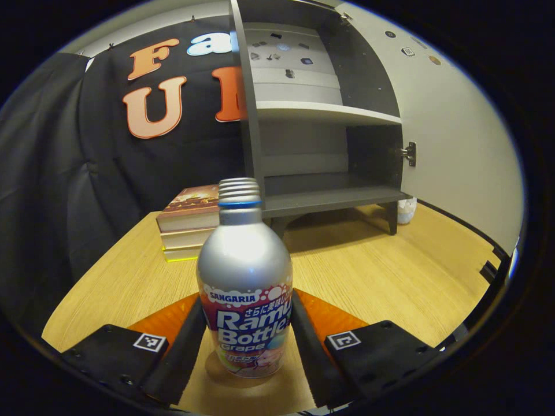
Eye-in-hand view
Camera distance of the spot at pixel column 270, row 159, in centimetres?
54.3 cm
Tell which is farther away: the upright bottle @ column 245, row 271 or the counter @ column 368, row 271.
the counter
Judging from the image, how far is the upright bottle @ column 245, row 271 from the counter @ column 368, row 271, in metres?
0.311 m
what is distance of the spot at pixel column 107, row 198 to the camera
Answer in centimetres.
58.7 cm
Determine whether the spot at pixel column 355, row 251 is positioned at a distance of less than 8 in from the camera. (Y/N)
N
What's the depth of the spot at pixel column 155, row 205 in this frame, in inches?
27.8 in
